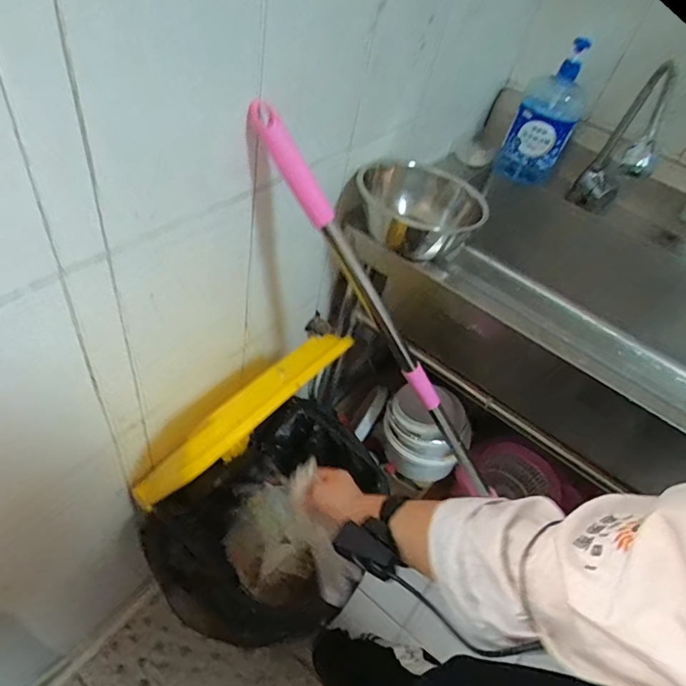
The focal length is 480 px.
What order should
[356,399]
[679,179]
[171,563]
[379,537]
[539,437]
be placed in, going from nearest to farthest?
1. [379,537]
2. [171,563]
3. [539,437]
4. [679,179]
5. [356,399]

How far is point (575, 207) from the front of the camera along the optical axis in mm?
1035

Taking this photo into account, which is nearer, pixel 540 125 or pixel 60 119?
pixel 60 119

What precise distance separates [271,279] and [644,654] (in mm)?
633

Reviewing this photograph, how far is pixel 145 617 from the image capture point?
1.018 meters

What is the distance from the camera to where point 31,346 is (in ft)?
1.550

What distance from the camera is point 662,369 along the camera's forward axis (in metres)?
1.033

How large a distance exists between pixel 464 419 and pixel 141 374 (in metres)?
0.796

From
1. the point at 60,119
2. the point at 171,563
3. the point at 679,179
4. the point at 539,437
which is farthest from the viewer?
the point at 679,179

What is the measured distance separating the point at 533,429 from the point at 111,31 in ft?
2.670

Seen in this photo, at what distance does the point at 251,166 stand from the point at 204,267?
14.0 centimetres

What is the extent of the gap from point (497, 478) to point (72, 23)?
4.021ft

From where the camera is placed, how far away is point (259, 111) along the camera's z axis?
512 mm

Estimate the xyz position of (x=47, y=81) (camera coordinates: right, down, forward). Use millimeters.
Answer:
(-211, -187, 343)

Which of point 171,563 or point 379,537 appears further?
point 171,563

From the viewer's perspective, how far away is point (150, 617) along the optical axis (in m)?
1.019

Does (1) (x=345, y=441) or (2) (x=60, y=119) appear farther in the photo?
(1) (x=345, y=441)

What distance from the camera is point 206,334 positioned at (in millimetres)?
695

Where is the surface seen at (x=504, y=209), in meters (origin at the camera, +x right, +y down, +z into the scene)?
(0.397, -0.328, 1.183)

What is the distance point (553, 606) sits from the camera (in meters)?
0.314

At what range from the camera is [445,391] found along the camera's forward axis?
45.25 inches

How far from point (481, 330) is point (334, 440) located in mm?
367

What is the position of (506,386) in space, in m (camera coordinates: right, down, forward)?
(0.282, 0.076, 0.830)
